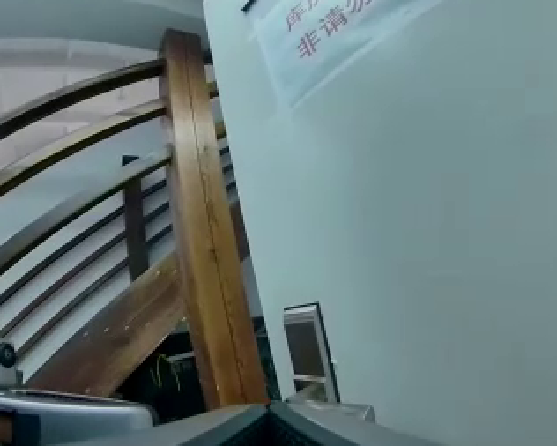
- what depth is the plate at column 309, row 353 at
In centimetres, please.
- The plate at column 309, row 353 sits about 34.1 cm away.
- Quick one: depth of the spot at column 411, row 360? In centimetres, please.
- Looks like 24.2 cm.
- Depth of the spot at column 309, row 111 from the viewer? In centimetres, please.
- 38.0 cm.
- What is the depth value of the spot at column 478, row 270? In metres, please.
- I'd say 0.206 m.
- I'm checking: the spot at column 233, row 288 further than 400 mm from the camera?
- yes
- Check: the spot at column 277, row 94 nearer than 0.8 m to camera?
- yes
